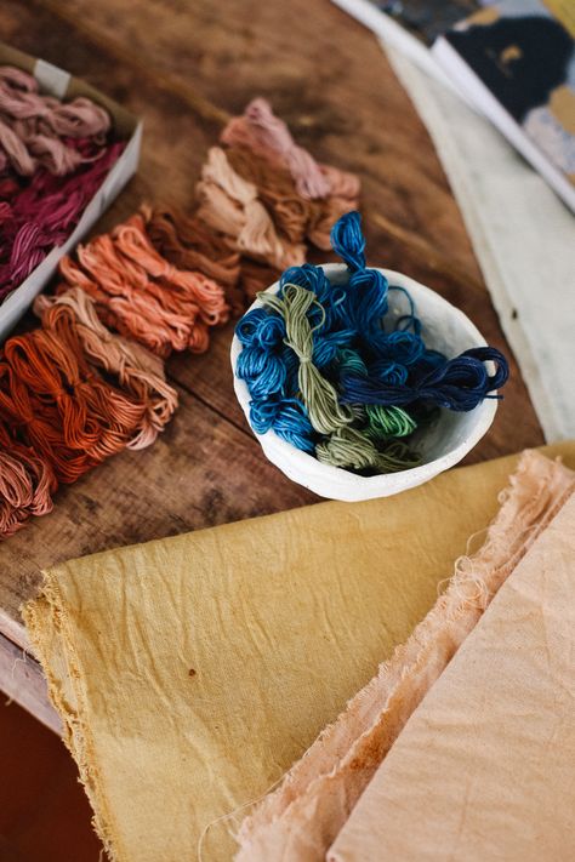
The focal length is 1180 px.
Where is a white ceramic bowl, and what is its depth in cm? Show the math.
Position in the image: (431, 438)
Edge pixels: (309, 489), (470, 321)
Apparent span = sqrt((470 - 309)^2 + (489 - 321)^2) = 233 px
Real span: about 12.3 cm
Distance from the camera = focal length * real span / apparent span = 1180 * 12.3 / 233 = 62.3 cm
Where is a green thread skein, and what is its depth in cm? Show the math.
Position in the image: (303, 350)
Edge pixels: (285, 285), (332, 432)
Apparent span = sqrt((332 - 285)^2 + (432 - 285)^2) = 154 px
Real span: about 7.8 cm
Distance from the camera = focal length * real span / apparent span = 1180 * 7.8 / 154 = 59.8 cm
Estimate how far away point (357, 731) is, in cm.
60.2
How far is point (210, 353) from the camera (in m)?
0.712
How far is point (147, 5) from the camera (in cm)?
83.1
